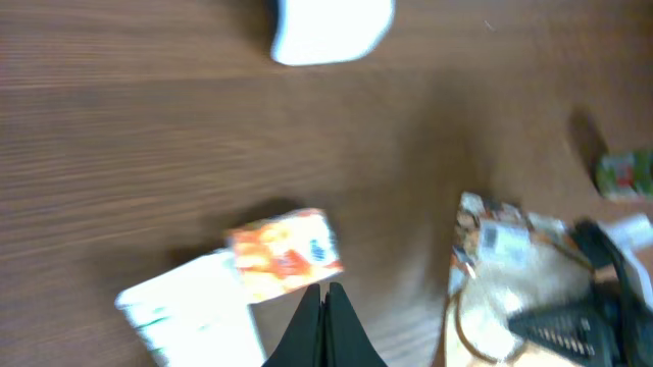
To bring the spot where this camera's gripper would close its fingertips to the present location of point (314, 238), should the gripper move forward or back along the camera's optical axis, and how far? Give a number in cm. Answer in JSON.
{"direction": "forward", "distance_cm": 16.0}

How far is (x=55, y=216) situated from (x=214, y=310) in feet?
0.389

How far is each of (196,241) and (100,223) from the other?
0.062m

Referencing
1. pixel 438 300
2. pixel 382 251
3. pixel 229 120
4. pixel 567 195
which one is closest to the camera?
pixel 229 120

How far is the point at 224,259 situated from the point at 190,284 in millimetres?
26

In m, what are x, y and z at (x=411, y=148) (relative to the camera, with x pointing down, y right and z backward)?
(-0.036, 0.084, -0.333)

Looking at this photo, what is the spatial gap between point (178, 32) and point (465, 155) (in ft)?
0.985

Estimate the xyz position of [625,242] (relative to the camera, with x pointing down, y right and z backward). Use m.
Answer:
(0.050, 0.260, -0.285)

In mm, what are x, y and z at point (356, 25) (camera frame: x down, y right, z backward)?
(-122, 22, -255)

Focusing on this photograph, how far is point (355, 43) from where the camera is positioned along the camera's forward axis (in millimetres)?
280

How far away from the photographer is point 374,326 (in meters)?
0.296

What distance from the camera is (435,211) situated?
0.337 metres

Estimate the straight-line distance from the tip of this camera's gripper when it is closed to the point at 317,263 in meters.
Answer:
0.159

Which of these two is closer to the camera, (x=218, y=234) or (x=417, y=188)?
(x=218, y=234)

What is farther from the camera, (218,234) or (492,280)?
(492,280)

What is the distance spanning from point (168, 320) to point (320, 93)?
21.1 centimetres

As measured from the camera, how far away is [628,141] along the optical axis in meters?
0.503

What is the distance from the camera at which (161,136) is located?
0.790ft

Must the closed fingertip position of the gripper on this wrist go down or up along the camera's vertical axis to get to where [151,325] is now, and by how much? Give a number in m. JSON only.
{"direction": "down", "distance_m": 0.050}

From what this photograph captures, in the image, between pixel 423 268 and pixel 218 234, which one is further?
pixel 423 268

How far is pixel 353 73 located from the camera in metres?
0.314

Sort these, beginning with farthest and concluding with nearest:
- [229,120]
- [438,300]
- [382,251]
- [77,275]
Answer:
[438,300], [382,251], [229,120], [77,275]

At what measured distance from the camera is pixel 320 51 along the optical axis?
277mm

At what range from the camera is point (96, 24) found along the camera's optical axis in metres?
0.231

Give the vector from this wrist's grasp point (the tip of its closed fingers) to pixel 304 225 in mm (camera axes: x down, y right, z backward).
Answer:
(-2, -17, -158)

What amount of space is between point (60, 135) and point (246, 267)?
0.150m

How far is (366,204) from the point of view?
30.5 cm
